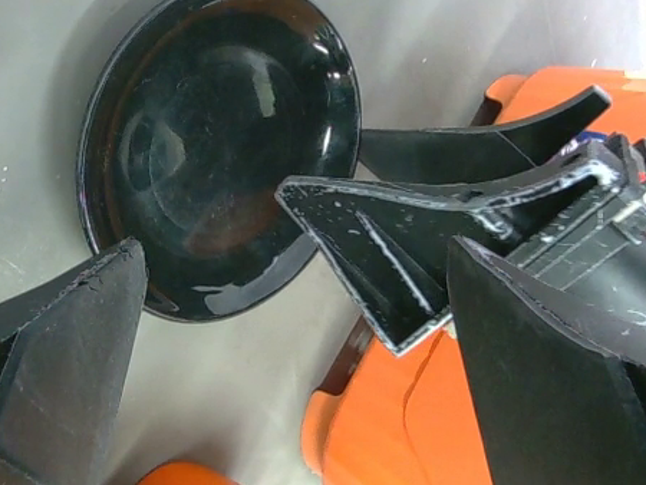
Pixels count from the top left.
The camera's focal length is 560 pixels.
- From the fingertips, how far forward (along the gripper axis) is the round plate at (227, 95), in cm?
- 10.0 centimetres
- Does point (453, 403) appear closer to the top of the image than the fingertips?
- No
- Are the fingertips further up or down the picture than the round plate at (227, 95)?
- Down
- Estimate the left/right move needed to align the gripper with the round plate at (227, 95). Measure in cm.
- Left 2.9 centimetres
